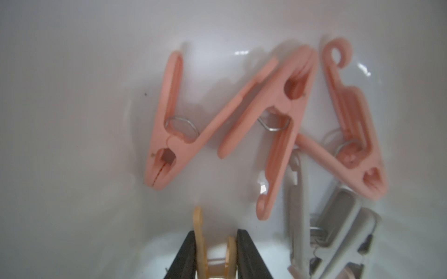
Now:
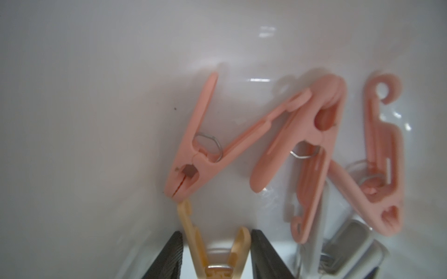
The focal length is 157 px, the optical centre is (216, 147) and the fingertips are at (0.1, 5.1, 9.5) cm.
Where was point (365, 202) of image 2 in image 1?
[342, 169]
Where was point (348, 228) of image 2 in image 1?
[337, 198]
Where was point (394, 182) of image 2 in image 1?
[369, 144]
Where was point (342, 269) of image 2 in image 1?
[335, 240]
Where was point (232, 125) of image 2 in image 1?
[209, 107]
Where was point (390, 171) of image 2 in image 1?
[363, 134]
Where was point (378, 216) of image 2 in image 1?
[360, 180]
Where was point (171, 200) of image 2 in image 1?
[153, 190]
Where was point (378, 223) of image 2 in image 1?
[361, 188]
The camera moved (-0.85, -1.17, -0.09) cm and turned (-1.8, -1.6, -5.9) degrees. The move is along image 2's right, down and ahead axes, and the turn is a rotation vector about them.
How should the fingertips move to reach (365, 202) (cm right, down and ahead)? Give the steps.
In image 1: (342, 169)
Lens distortion: small
Without the rotation = (342, 169) rotated by (1.8, 1.6, 5.9) degrees = (346, 178)
Shift in y = 178 - 202 = -24 px
Pixels from centre = 178 - 147 = 31 px
Depth = (focal length * move down - pixels from centre * move ahead) / shift = (157 * (-1.17) - 31 * (-0.09)) / (-24) = (-183.69 - (-2.79)) / (-24) = -180.9 / (-24) = 7.5 cm
Right of the camera = (x - centre x) * depth / focal length = (365 - 216) * 7.5 / 157 = 7.1 cm
Down from the camera = (y - centre y) * depth / focal length = (202 - 147) * 7.5 / 157 = 2.6 cm
From the fingertips = (right, down, depth) - fingertips = (7.1, 2.6, 7.5) - (0.1, 5.1, 9.5) = (7.0, -2.5, -2.0) cm
Between the fingers? no
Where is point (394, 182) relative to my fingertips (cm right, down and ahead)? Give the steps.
In image 1: (369, 144)
Lens distortion: small, but non-square pixels can throw off triangulation
Depth by eye ≈ 7.5 cm
Right of the camera ≈ 8.6 cm
Down from the camera ≈ 1.5 cm
From the fingertips = (right, down, depth) - fingertips = (8.6, 1.5, 7.5) - (0.1, 5.1, 9.5) = (8.5, -3.6, -2.0) cm
Between the fingers? no
